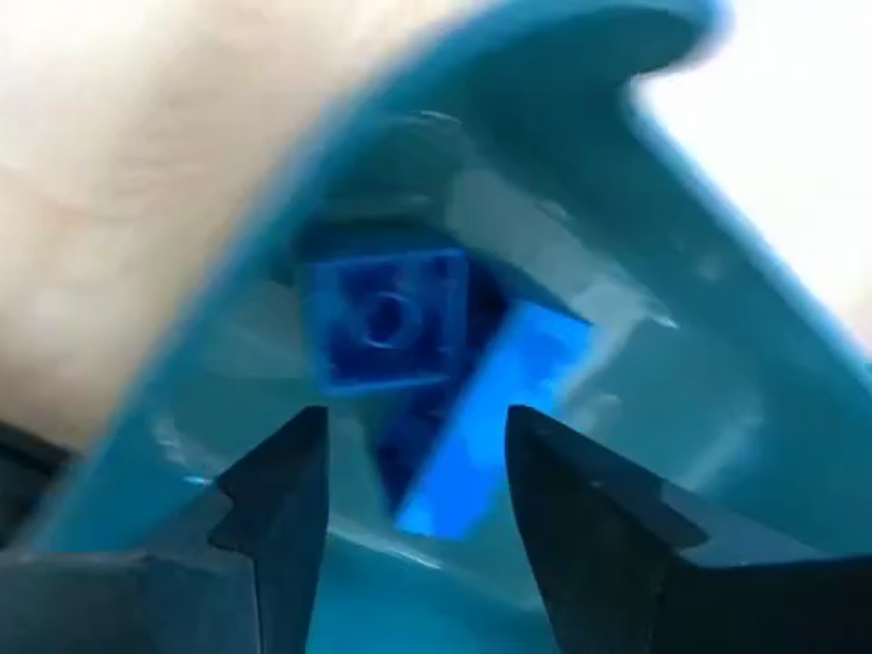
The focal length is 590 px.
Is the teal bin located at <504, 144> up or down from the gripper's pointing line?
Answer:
up
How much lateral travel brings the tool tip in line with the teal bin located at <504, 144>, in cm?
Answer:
2.7 centimeters right
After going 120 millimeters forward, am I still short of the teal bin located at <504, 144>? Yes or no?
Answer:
no
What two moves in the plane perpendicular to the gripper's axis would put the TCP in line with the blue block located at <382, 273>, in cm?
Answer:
0.4 centimeters left, 2.2 centimeters up
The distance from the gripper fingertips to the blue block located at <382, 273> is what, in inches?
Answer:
1.6 inches
